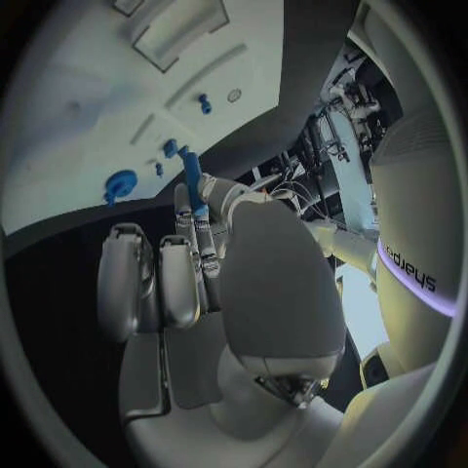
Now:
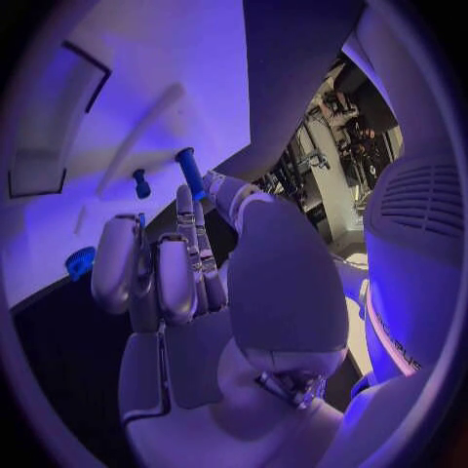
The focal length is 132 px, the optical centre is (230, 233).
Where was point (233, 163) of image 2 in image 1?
[262, 123]
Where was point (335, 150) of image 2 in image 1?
[356, 143]
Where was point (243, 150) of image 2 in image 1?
[271, 112]
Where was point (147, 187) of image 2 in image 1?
[211, 106]
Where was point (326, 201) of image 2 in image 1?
[343, 193]
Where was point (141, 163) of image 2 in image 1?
[208, 90]
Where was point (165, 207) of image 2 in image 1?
[202, 152]
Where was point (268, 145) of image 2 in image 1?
[292, 114]
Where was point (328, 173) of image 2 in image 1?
[346, 164]
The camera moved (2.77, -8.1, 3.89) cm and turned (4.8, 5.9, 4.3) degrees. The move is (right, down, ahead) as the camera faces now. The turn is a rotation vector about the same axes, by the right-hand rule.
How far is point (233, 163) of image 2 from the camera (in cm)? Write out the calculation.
Match in image 1: (262, 123)
Lens distortion: too large to triangulate
Estimated depth ≈ 26.5 cm
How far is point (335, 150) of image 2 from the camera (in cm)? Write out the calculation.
Match in image 1: (356, 143)
Lens distortion: too large to triangulate
Estimated depth ≈ 188.5 cm
